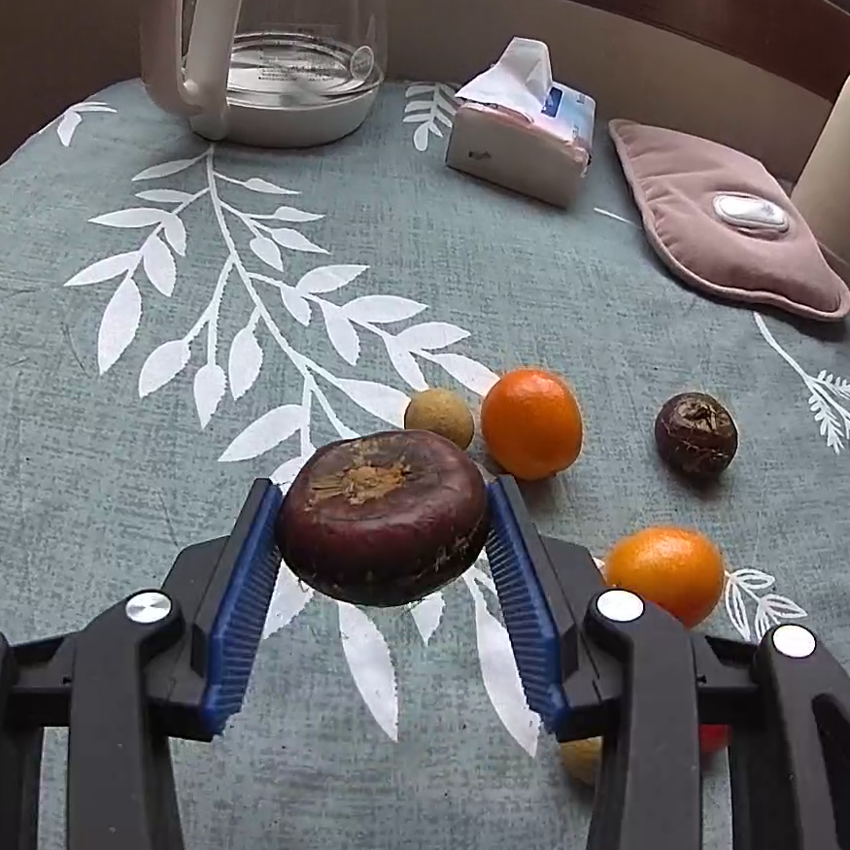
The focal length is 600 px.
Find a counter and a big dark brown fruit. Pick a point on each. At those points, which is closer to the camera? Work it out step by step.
Counter: at (1, 399), depth ≈ 19.4 cm
Big dark brown fruit: at (382, 521), depth ≈ 9.8 cm
Compare the depths: 9.8 < 19.4
Closer: big dark brown fruit
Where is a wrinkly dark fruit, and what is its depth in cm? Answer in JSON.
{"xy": [696, 435], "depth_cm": 22.2}
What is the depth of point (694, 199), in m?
0.375
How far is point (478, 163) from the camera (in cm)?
38.6
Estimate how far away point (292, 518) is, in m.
0.103
